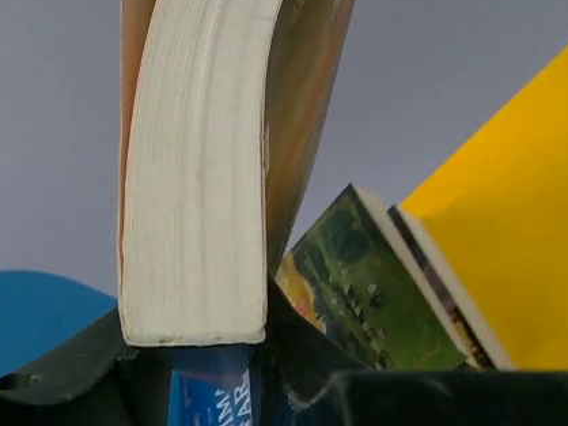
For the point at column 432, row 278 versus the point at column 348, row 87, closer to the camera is the point at column 432, row 278.
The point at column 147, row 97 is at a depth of 9.0cm.
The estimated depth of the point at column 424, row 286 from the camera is 29.0cm.
